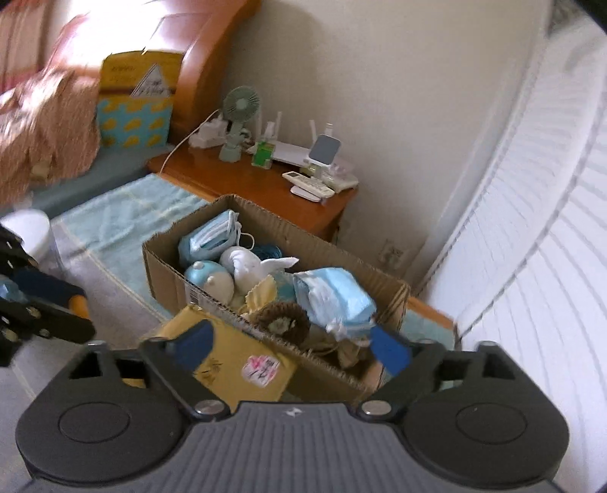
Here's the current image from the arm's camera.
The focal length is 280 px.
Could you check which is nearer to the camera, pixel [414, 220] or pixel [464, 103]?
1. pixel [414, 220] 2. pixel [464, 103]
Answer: 2
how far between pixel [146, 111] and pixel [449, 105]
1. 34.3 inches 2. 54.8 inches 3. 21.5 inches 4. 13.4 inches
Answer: 1
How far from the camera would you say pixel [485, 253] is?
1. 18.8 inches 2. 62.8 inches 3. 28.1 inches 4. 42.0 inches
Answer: 1
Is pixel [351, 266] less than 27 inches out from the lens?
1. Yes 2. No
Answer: 1
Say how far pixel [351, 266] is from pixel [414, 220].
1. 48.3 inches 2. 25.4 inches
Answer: 2
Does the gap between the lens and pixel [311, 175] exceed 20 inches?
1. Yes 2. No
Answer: 1
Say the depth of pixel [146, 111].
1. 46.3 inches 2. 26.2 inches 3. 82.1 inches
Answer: 2
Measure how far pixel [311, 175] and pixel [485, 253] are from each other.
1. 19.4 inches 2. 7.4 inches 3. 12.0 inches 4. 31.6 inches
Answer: 1
